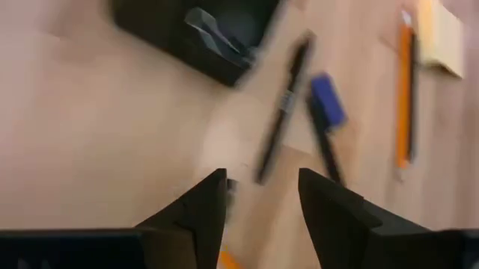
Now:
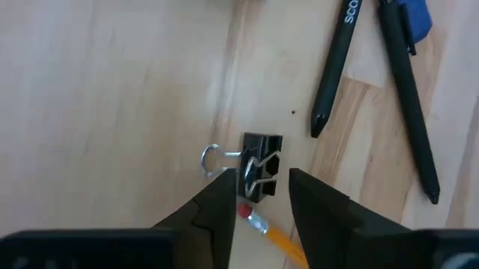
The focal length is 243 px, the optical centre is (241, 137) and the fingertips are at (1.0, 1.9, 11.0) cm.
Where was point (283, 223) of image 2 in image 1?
[232, 251]
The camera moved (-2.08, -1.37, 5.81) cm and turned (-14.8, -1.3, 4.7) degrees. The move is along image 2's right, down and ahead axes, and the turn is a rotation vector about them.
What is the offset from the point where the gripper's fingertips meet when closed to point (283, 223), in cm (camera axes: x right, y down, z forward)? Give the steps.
Match in image 1: (232, 251)
Lens distortion: small
Corrected for the turn = (232, 251) rotated by (14.8, 1.3, -4.7) degrees = (244, 181)
Parallax in y = 181 − 223 = -42 px
Pixels from centre = 181 − 137 = 44 px
Depth = (focal length × move down − pixels from centre × move ahead) ÷ parallax = (243 × (-1.37) − 44 × 5.81) ÷ (-42) = (-332.91 − 255.64) ÷ (-42) = -588.55 ÷ (-42) = 14.0 cm
Right of the camera = (x − centre x) × depth ÷ focal length = (283 − 241) × 14.0 ÷ 243 = 2.4 cm
Down from the camera = (y − centre y) × depth ÷ focal length = (223 − 137) × 14.0 ÷ 243 = 5.0 cm
From the fingertips = (right, down, depth) − fingertips = (2.4, 5.0, 14.0) − (1.0, 1.9, 11.0) = (1.4, 3.1, 3.0) cm
Would the fingertips close on that exact spot? no
